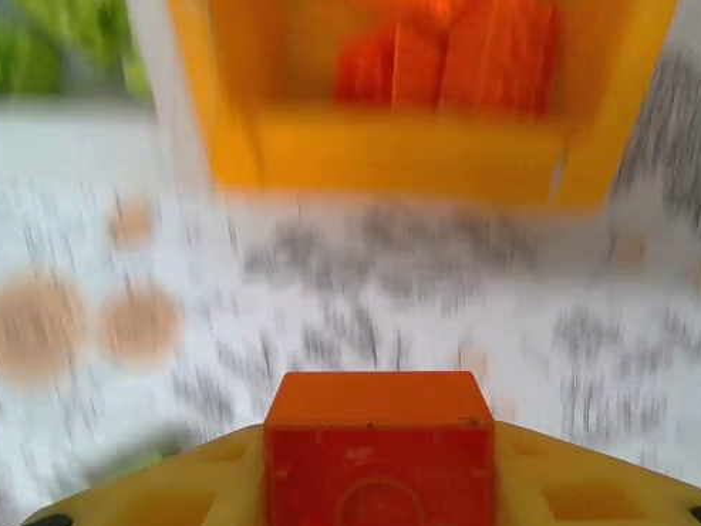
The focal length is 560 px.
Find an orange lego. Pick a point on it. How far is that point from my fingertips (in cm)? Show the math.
Where the fingertips would meet: pixel (378, 449), depth ~ 9.3 cm
Orange lego: pixel (378, 495), depth ~ 7.5 cm
Ahead = object depth - fingertip depth = 7.5 - 9.3 = -1.8 cm
Right of the fingertips ~ 0.0 cm
Down from the fingertips ~ -0.1 cm
Total distance = sqrt(ahead**2 + right**2 + down**2) = sqrt((-1.8)**2 + 0.0**2 + (-0.1)**2) = 1.8 cm
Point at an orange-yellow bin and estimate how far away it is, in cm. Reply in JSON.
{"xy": [410, 154], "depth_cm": 16.2}
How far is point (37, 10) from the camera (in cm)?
19.8
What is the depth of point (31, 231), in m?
0.210
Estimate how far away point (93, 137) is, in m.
0.167
